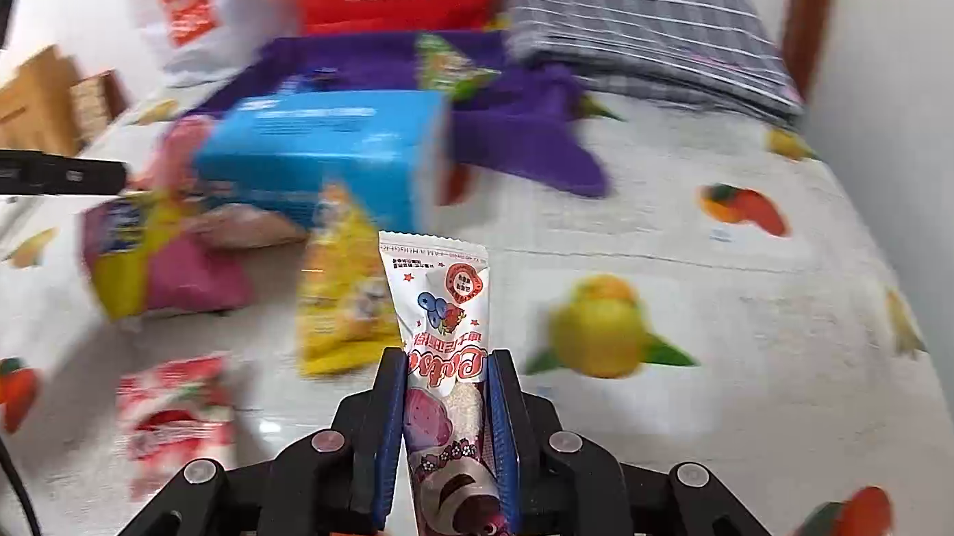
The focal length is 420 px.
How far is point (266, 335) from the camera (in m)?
0.20
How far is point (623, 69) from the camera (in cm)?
35.1
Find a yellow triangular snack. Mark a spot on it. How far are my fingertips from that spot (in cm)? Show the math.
Where the fingertips would meet: at (450, 368), depth: about 12.9 cm
Yellow triangular snack: at (336, 295), depth: about 17.9 cm
Forward = object depth - fingertip depth = 17.9 - 12.9 = 5.0 cm
Right of the fingertips: about -4.9 cm
Down from the fingertips: about -1.8 cm
Distance = sqrt(forward^2 + right^2 + down^2) = sqrt(5.0^2 + (-4.9)^2 + (-1.8)^2) = 7.2 cm
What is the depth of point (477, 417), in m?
0.10
